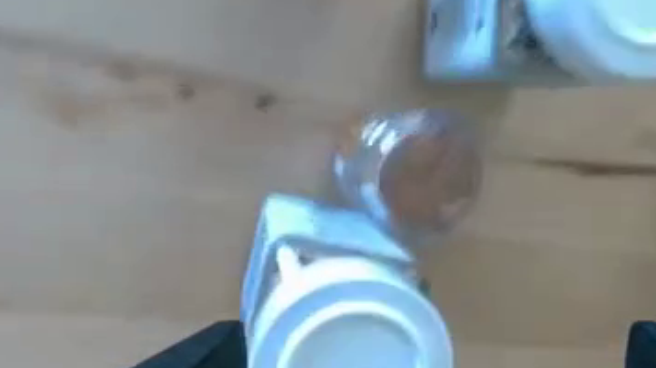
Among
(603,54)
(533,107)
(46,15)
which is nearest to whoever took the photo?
(603,54)

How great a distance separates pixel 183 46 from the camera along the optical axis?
0.214 metres

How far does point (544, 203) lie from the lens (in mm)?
236

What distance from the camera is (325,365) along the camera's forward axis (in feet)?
0.403

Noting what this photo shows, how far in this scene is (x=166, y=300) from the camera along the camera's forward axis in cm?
22.4

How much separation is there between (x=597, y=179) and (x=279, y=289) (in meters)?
0.164

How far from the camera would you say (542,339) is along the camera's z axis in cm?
24.3

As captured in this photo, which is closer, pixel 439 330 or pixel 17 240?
pixel 439 330

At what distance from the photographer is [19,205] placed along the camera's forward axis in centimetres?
21.4

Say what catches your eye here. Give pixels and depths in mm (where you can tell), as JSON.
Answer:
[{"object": "white-lidded jar", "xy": [343, 361], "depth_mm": 123}, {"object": "small clear-lidded jar", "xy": [410, 168]}]

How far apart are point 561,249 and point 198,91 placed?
0.508 ft

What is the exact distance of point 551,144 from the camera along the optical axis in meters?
0.233

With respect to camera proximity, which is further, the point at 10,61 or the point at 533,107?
the point at 533,107

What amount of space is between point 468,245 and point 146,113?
130mm

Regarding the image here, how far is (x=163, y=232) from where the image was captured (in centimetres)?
22.1

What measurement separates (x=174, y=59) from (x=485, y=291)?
147 millimetres

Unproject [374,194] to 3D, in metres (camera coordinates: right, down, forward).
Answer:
(0.014, 0.003, 0.178)

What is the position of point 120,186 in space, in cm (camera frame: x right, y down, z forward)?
(-7.2, 0.2, 21.7)
